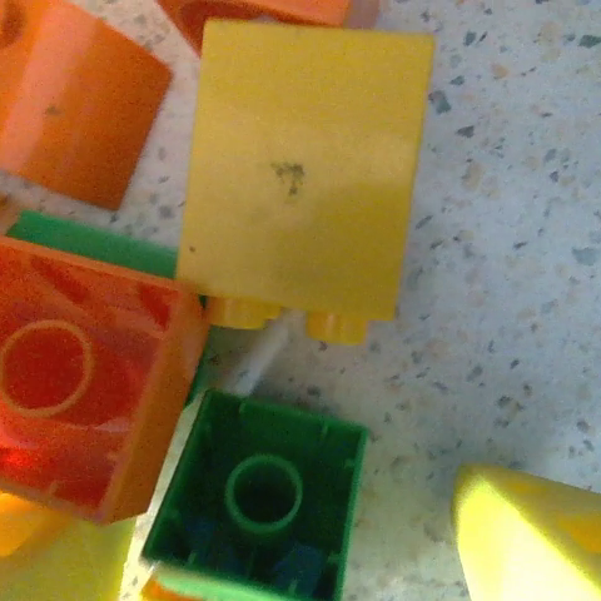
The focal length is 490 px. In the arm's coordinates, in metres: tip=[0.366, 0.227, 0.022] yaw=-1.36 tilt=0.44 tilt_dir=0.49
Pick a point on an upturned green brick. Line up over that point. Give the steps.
Upturned green brick: pixel (257, 501)
Where the gripper would land: (292, 487)
Gap right in the picture ≈ -0.006 m
Gap up in the picture ≈ -0.002 m
Picture right, in the arm's axes = (cos(yaw), sin(yaw)) = (cos(-1.36), sin(-1.36)) = (0.209, -0.978)
Picture up, in the arm's axes = (-sin(yaw), cos(yaw)) = (0.978, 0.209)
Move = gap right × picture right + gap up × picture up = -0.006 × (0.209, -0.978) + (-0.002) × (0.978, 0.209) = (-0.003, 0.005) m
Goal = tip + move = (0.366, 0.227) + (-0.003, 0.005) = (0.363, 0.232) m
Distance to move = √((-0.003)² + 0.005²) = 0.006 m
Lined up already (within 0.02 m)? 0.006 < 0.02, so yes
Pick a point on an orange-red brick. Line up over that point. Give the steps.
Orange-red brick: pixel (20, 376)
Where the gripper would land: (292, 487)
Gap right in the picture ≈ -0.034 m
Gap up in the picture ≈ 0.027 m
Picture right, in the arm's axes = (cos(yaw), sin(yaw)) = (cos(-1.36), sin(-1.36)) = (0.209, -0.978)
Picture up, in the arm's axes = (-sin(yaw), cos(yaw)) = (0.978, 0.209)
Move = gap right × picture right + gap up × picture up = -0.034 × (0.209, -0.978) + 0.027 × (0.978, 0.209) = (0.019, 0.039) m
Goal = tip + move = (0.366, 0.227) + (0.019, 0.039) = (0.385, 0.266) m
Distance to move = √(0.019² + 0.039²) = 0.043 m
Lined up already (within 0.02 m)? 0.043 ≥ 0.02, so no
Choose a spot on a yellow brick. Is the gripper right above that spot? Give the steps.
Yellow brick: pixel (303, 174)
Where the gripper would land: (292, 487)
Gap right in the picture ≈ 0.005 m
Gap up in the picture ≈ 0.054 m
Picture right, in the arm's axes = (cos(yaw), sin(yaw)) = (cos(-1.36), sin(-1.36)) = (0.209, -0.978)
Picture up, in the arm's axes = (-sin(yaw), cos(yaw)) = (0.978, 0.209)
Move = gap right × picture right + gap up × picture up = 0.005 × (0.209, -0.978) + 0.054 × (0.978, 0.209) = (0.054, 0.006) m
Goal = tip + move = (0.366, 0.227) + (0.054, 0.006) = (0.420, 0.233) m
Distance to move = √(0.054² + 0.006²) = 0.054 m
Lined up (within 0.02 m)? 0.054 ≥ 0.02, so no
